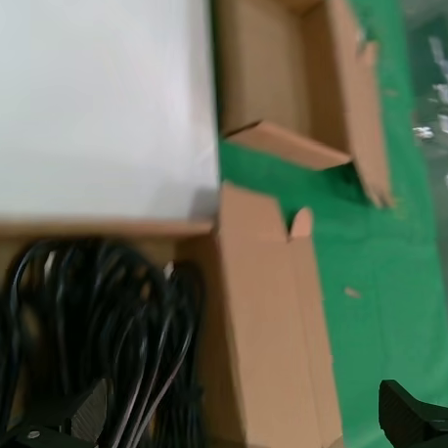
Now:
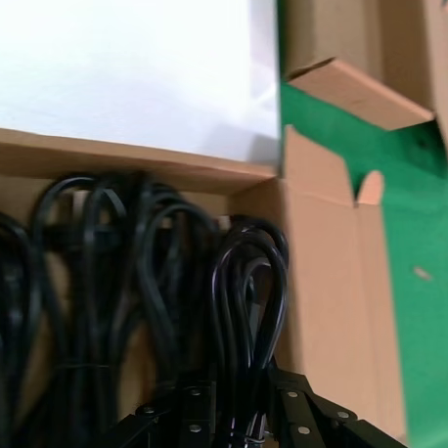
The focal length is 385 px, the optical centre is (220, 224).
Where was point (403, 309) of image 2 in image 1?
[336, 326]
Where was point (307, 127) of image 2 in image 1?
[243, 175]
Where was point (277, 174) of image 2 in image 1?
[213, 226]
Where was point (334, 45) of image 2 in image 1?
[264, 100]
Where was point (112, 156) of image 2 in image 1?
[76, 231]
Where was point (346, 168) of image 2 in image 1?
[280, 207]
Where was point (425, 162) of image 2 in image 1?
[351, 195]
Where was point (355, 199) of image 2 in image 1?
[288, 234]
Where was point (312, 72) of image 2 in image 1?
[244, 132]
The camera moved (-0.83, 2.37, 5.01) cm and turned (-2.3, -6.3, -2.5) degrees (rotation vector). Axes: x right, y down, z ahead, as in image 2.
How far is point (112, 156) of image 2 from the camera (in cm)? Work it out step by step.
Same point in image 1: (76, 231)
Lens distortion: small
Corrected for the turn = (76, 231) rotated by (2.3, 6.3, 2.5) degrees = (123, 210)
Disparity in y = 210 - 156 = 54 px
Pixels from centre = 210 - 224 = -14 px
Depth = (focal length · move down - pixels from centre · move ahead) / disparity = (385 · 2.37 - (-14) · 5.01) / 54 = (912.45 - (-70.14)) / 54 = 982.59 / 54 = 18.2 cm
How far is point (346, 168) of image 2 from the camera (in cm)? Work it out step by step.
Same point in image 1: (280, 207)
Lens distortion: small
Corrected for the turn = (280, 207) rotated by (2.3, 6.3, 2.5) degrees = (326, 195)
Disparity in y = 195 - 168 = 27 px
Pixels from centre = 195 - 224 = -29 px
Depth = (focal length · move down - pixels from centre · move ahead) / disparity = (385 · 2.37 - (-29) · 5.01) / 27 = (912.45 - (-145.29)) / 27 = 1057.74 / 27 = 39.2 cm
